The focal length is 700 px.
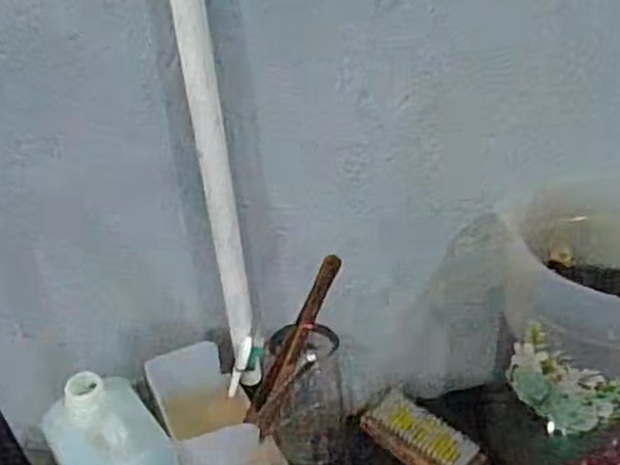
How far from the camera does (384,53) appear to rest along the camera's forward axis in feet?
1.627

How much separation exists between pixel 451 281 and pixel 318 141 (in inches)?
7.93

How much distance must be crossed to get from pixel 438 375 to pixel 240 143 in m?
0.320

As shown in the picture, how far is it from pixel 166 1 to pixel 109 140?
4.21 inches

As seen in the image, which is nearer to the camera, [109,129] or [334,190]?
[109,129]

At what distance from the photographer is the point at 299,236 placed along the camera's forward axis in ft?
1.868

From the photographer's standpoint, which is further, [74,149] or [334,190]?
[334,190]

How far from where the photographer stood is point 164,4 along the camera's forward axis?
0.430m

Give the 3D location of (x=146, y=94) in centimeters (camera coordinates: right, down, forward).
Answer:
(-10.8, -9.1, 46.8)

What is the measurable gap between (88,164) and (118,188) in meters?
0.028

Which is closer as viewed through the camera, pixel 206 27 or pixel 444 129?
pixel 206 27

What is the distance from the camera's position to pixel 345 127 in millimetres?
525

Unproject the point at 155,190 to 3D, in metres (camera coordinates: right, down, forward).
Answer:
(-0.113, -0.030, 0.510)

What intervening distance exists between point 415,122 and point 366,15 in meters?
0.097

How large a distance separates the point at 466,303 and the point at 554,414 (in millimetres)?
130

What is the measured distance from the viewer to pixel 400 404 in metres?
0.634

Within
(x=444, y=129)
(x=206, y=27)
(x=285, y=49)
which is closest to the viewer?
(x=206, y=27)

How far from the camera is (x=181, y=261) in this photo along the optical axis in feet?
1.794

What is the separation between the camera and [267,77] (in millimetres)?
481

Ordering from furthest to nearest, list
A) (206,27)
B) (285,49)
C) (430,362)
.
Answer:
(430,362)
(285,49)
(206,27)

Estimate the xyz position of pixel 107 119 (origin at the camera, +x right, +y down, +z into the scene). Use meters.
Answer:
(-0.136, -0.076, 0.474)

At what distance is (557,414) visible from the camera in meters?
0.557

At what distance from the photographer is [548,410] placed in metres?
0.564
